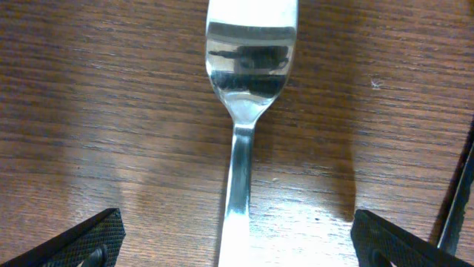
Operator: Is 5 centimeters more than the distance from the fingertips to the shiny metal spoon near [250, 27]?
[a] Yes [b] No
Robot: b
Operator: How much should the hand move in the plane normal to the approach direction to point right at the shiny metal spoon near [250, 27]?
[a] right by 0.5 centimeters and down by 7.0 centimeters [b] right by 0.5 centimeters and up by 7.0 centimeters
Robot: b
